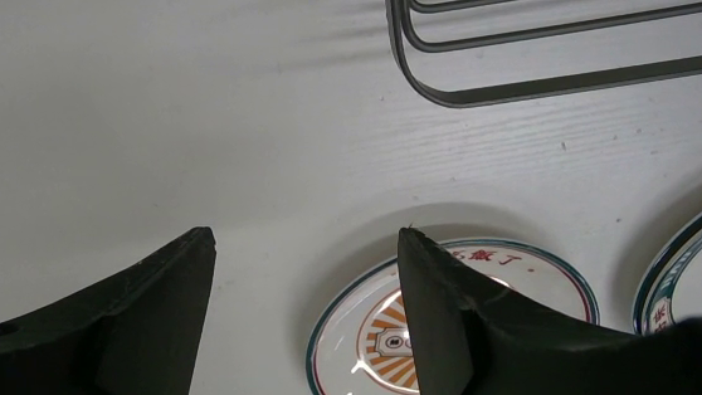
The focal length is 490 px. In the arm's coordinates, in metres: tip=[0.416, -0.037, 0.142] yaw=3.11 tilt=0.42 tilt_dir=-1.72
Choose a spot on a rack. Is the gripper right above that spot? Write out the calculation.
Rack: pixel (403, 5)
Where the gripper would land: (298, 106)
Error right in the image ~ 0.052 m
Error up in the image ~ 0.051 m
Image right, in the arm's axes = (cos(yaw), sin(yaw)) = (cos(3.11), sin(3.11)) = (-1.000, 0.032)
Image up, in the arm's axes = (-sin(yaw), cos(yaw)) = (-0.032, -1.000)
Move = error right * image right + error up * image up = 0.052 * (-1.000, 0.032) + 0.051 * (-0.032, -1.000) = (-0.054, -0.049) m
New position = tip + move = (0.416, -0.037) + (-0.054, -0.049) = (0.362, -0.086) m
Distance to move = sqrt((-0.054)**2 + (-0.049)**2) = 0.073 m
Lined up (within 0.02 m)? 0.073 >= 0.02, so no
